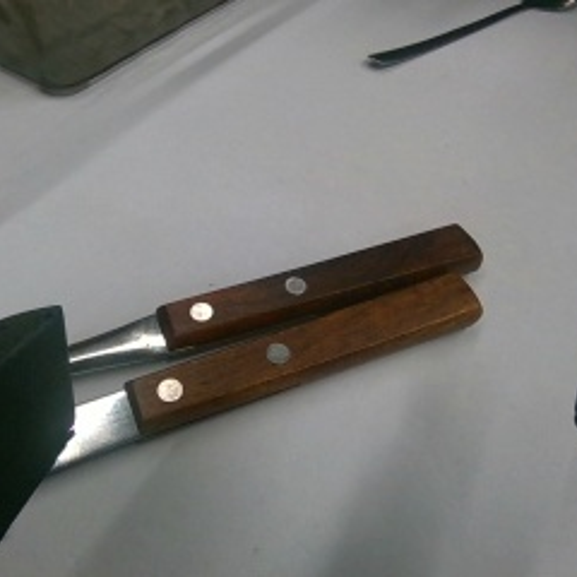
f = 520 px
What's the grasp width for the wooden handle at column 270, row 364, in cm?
1.4 cm, roughly.
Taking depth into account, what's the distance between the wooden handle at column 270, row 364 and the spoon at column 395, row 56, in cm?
Looks like 17.9 cm.
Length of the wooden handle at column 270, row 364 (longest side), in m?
I make the wooden handle at column 270, row 364 about 0.098 m.
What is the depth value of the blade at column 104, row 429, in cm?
Close to 12.1 cm.
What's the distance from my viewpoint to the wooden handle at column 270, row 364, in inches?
About 5.1 in.
